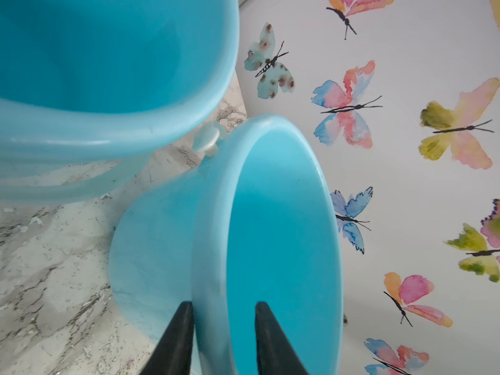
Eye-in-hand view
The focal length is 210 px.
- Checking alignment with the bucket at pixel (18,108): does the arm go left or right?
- In the photo, the bucket at pixel (18,108) is found to the left of the gripper.
